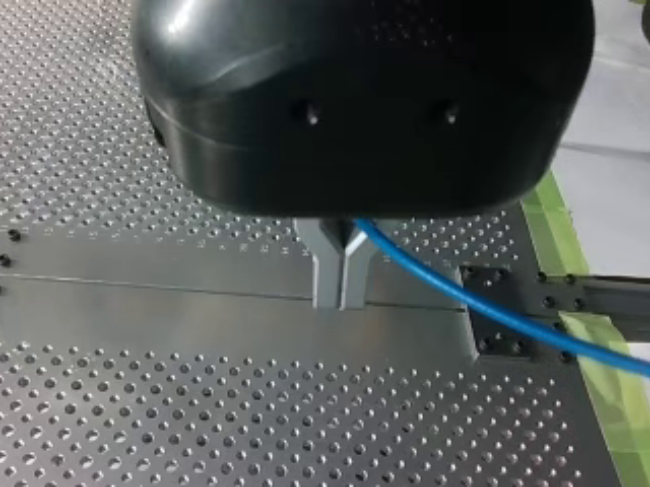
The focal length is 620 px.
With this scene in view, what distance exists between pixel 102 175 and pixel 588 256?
1.642 ft

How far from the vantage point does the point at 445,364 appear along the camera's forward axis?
1.745 feet

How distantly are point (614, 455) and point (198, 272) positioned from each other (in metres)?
0.377

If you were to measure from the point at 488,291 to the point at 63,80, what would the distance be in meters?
0.526

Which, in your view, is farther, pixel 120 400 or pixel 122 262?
pixel 122 262

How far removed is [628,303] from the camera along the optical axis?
0.615m

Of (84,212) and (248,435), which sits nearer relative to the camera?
(248,435)

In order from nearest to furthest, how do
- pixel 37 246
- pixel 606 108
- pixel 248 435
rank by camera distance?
pixel 248 435 → pixel 37 246 → pixel 606 108

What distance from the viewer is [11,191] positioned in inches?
23.08

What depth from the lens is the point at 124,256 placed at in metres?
0.555

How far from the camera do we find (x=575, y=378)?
542 millimetres

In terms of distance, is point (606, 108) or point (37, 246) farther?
point (606, 108)

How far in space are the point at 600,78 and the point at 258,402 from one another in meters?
0.702

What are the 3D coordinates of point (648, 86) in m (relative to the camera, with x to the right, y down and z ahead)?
(0.455, -0.221, 0.901)

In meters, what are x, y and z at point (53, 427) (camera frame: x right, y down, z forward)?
(-0.199, 0.135, 0.443)

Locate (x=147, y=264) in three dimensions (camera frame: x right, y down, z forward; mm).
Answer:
(-161, 19, 553)

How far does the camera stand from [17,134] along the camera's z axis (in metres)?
0.638

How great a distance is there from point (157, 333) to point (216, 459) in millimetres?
120

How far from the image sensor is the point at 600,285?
625mm

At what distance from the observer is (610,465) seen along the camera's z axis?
1.614ft

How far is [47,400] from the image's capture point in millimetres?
455

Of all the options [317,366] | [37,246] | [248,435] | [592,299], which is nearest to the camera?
[248,435]

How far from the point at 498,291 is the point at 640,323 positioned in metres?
0.139
